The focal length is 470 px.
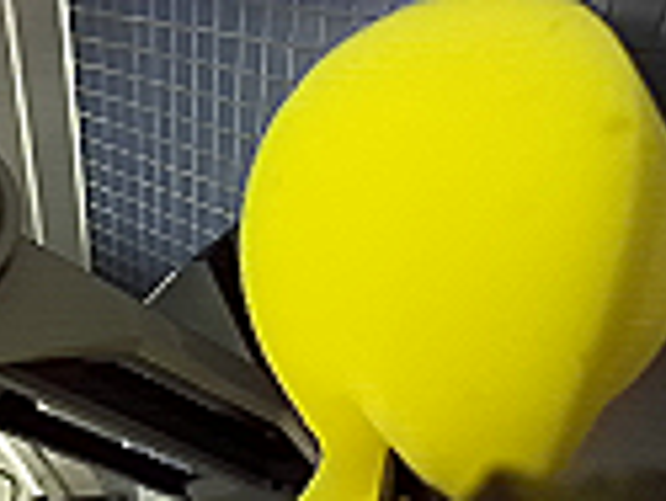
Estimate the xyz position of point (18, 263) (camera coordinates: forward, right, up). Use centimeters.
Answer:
(27.6, -18.1, -0.8)

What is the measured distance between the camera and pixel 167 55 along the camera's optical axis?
2.837 ft

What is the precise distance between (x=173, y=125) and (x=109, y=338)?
70.7 centimetres

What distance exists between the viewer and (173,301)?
0.60 meters

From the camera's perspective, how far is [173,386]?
0.31 metres

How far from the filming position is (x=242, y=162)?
834 millimetres

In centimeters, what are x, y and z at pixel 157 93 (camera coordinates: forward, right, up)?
(90.7, -33.4, 30.1)

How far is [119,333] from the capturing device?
0.958 ft

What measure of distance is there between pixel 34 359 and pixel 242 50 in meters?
0.64

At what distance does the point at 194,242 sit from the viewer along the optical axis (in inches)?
38.21

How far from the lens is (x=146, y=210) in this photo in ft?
3.37

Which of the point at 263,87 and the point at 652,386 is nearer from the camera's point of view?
the point at 652,386

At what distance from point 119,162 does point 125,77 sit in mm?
182

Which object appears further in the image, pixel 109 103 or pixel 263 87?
pixel 109 103

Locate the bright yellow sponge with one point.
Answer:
[466, 242]

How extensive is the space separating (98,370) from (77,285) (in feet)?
0.18

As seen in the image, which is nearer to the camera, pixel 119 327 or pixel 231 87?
pixel 119 327

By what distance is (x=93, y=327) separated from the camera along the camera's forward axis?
0.28 metres
